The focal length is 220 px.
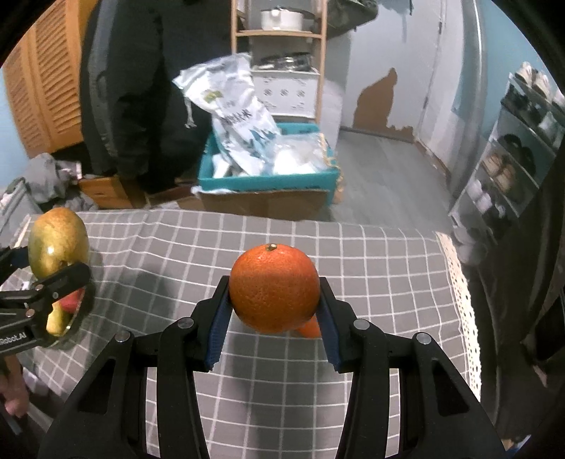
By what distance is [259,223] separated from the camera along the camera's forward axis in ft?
1.18

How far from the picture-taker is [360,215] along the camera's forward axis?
908 millimetres

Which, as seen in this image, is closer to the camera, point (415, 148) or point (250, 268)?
point (250, 268)

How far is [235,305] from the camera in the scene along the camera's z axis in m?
0.10

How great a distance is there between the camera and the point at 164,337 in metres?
0.06

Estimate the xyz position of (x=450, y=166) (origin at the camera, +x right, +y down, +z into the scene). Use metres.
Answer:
(1.287, -0.454, 1.146)

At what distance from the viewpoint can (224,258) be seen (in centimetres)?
33.9

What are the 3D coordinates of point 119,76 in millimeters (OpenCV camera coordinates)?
(-402, -398, 354)

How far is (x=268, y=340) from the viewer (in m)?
0.27

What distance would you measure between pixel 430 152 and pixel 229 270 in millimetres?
1741

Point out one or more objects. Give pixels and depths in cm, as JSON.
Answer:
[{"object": "grey checked tablecloth", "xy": [371, 254], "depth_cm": 33.3}]

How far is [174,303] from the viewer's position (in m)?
0.28

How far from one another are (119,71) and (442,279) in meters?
0.86

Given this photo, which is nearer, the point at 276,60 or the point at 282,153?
the point at 282,153

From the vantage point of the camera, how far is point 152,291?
0.941 ft

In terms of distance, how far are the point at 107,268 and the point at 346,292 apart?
41.3 centimetres

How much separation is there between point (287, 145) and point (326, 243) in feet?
0.96
